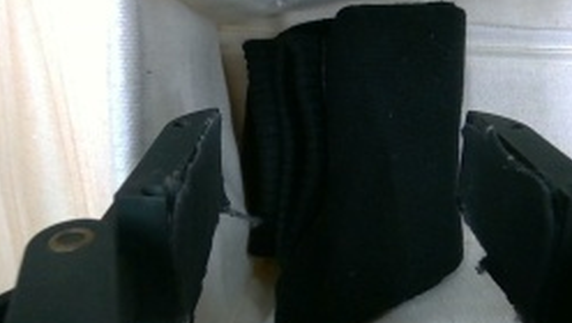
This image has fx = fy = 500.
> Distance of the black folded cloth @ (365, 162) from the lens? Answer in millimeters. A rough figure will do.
Around 173 millimetres
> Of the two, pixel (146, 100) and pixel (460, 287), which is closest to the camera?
Pixel (146, 100)
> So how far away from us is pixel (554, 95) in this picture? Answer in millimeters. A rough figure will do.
Around 184 millimetres
